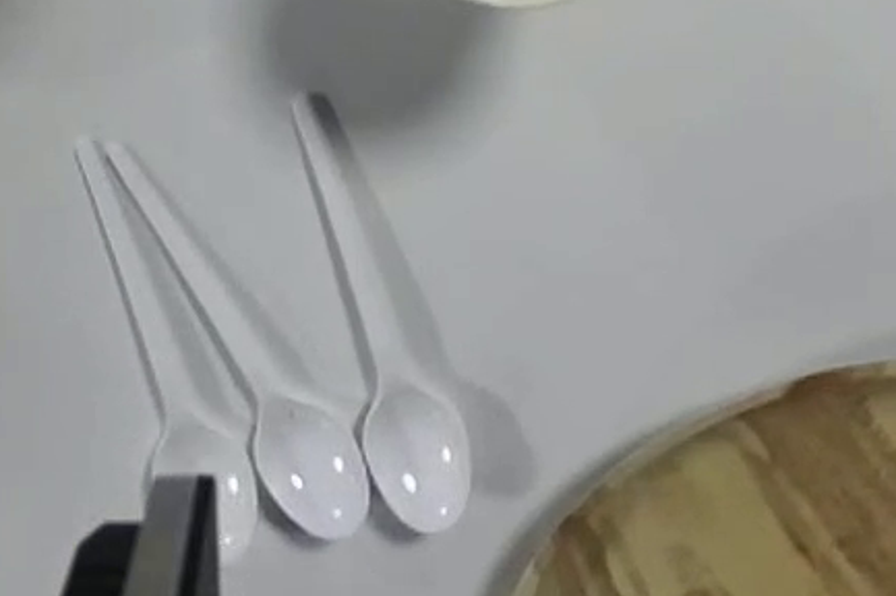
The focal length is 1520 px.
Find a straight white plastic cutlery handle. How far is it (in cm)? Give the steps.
Position in the image: (249, 352)
Endpoints: (108, 156), (275, 388)
Apparent size = √((275 − 108)² + (388 − 156)²) = 286 px
Physical size ≈ 9.8 cm
Depth = focal length × physical size / apparent size = 1520 × 9.8 / 286 = 52.1 cm
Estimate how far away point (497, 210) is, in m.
0.504
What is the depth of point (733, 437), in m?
0.522
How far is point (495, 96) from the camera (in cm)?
48.9
